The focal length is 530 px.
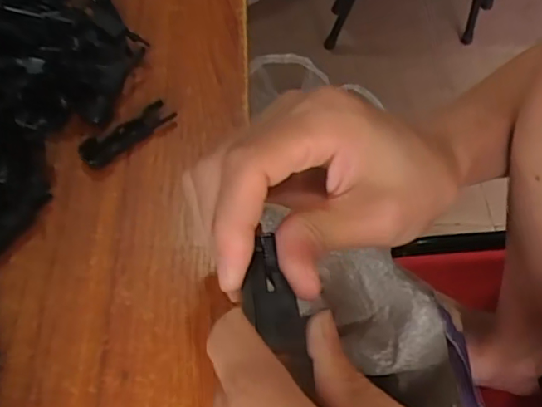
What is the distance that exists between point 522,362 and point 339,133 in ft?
0.937

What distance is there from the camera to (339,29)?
1.230 m

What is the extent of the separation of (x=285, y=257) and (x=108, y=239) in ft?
0.382

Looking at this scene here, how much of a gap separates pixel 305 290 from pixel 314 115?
5.9cm

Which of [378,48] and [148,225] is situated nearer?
[148,225]

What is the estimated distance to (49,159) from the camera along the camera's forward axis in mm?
282

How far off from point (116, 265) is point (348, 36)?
1.110m

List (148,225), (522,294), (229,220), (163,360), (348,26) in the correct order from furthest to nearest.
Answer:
1. (348,26)
2. (522,294)
3. (148,225)
4. (163,360)
5. (229,220)

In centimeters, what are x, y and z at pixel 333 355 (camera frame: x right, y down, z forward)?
(1.9, 4.8, 16.6)

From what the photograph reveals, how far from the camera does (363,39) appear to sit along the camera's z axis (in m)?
1.240

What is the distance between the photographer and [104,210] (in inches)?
10.44

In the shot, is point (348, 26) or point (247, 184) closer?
point (247, 184)

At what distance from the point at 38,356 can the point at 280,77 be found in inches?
26.65

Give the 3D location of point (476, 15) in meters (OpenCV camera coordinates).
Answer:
(0.490, -0.447, 1.263)

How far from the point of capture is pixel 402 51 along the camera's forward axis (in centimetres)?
126.5

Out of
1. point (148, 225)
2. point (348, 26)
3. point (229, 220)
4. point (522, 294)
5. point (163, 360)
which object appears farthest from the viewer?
point (348, 26)

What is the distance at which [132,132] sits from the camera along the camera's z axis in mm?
289

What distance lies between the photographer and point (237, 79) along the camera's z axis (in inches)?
12.68

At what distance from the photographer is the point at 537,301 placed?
307mm

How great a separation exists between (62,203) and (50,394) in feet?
0.306

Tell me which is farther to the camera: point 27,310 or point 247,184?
point 27,310

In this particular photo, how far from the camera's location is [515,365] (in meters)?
0.383

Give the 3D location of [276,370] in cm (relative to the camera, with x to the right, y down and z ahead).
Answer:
(0.2, 4.6, 14.7)
